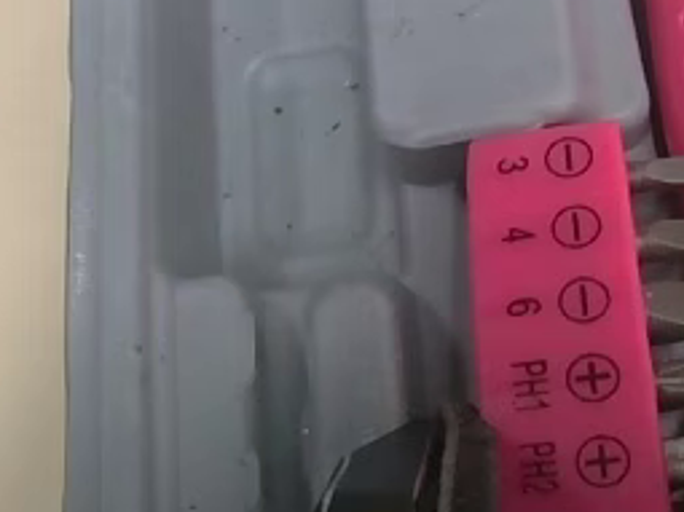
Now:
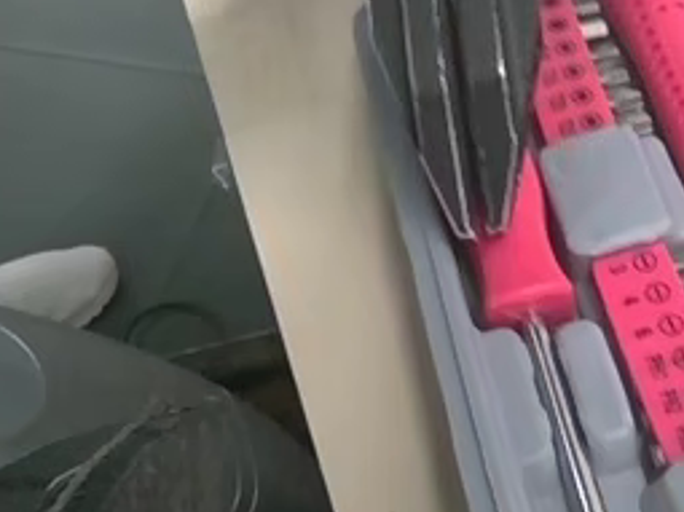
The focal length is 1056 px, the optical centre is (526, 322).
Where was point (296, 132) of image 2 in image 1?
out of view
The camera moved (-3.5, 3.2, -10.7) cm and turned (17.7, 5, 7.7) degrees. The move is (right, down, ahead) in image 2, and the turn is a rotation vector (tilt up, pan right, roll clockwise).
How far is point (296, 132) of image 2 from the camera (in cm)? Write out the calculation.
In image 1: out of view, so can't triangulate
Estimated depth ≈ 26.1 cm
